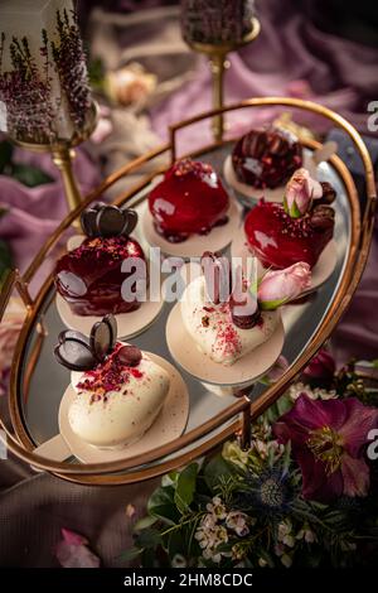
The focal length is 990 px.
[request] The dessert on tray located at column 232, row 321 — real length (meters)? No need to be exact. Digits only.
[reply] 0.10
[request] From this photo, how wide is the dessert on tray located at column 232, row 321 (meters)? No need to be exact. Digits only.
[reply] 0.07
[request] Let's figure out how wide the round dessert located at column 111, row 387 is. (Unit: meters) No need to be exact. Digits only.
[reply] 0.07
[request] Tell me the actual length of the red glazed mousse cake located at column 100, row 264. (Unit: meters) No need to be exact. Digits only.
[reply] 0.07
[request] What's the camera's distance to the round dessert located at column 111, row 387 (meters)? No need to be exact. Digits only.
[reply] 0.56
